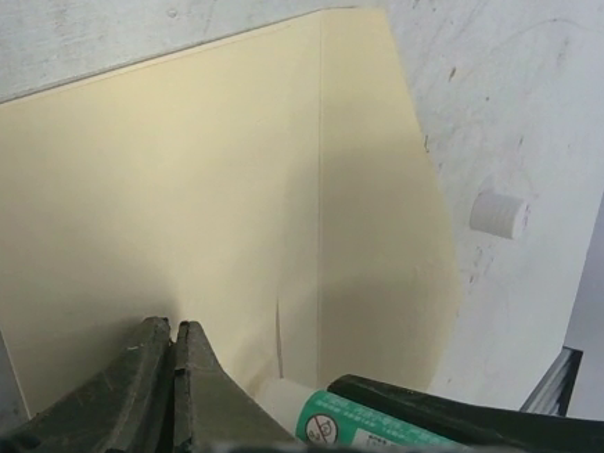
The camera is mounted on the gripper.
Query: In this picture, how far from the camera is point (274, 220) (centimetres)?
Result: 17.9 cm
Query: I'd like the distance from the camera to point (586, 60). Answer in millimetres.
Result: 391 mm
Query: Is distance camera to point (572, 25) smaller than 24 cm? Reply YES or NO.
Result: NO
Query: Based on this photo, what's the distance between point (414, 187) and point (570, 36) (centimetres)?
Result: 18.9 cm
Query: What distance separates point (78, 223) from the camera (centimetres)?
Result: 12.0 cm
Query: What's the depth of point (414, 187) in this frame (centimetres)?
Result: 21.8 cm
